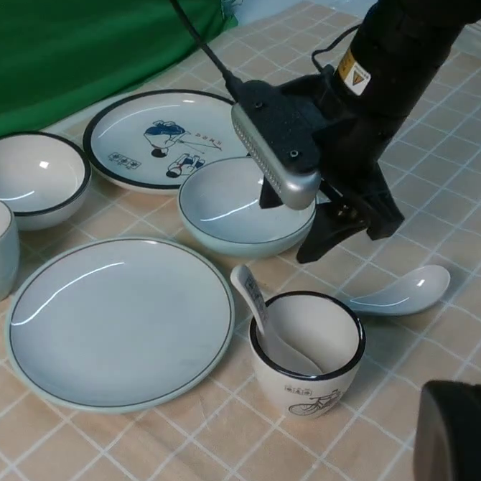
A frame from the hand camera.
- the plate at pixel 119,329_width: 179 mm.
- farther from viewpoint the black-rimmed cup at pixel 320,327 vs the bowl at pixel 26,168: The bowl.
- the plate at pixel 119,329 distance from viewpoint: 525 mm.
